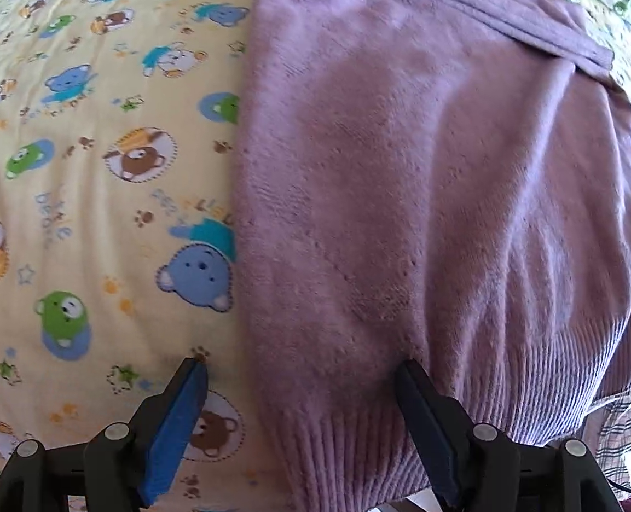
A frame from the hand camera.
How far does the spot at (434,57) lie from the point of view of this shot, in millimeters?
roughly 200 millimeters
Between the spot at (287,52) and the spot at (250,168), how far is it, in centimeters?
roughly 8.5 centimeters
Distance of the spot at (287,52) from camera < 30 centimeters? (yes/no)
yes
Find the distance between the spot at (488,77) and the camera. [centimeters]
roughly 21.5 centimeters
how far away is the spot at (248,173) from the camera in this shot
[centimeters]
roughly 13.8 centimeters
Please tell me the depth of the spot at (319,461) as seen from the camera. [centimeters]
roughly 11.5 centimeters
